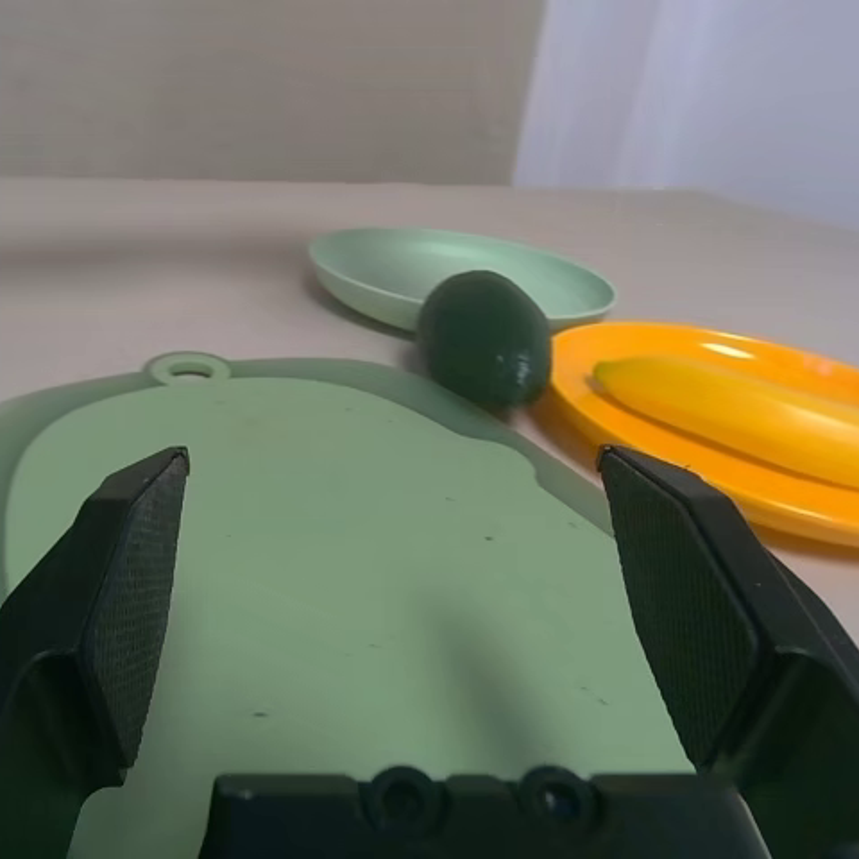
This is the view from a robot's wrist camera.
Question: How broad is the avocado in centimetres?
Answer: about 6.4 cm

